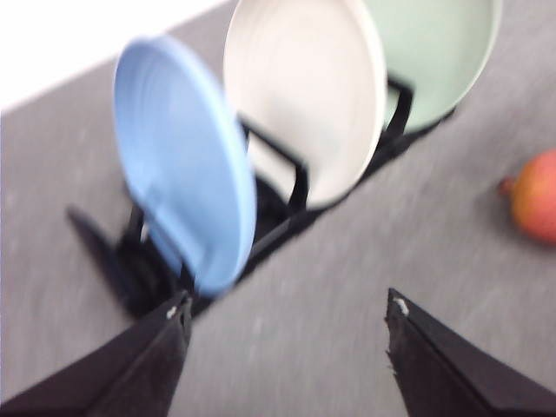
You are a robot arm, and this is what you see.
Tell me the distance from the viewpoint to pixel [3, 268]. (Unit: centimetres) About 41.8 cm.
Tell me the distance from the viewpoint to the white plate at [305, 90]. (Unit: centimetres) About 37.5 cm.
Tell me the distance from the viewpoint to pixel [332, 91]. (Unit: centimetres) About 35.0 cm.
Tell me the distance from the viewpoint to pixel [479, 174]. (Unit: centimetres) About 42.1 cm.
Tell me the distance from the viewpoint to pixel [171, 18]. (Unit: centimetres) About 68.6 cm.
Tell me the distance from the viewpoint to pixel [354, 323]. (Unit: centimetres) About 33.5 cm.
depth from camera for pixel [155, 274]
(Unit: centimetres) About 36.4 cm.
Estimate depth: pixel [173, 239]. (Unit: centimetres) About 37.0 cm.
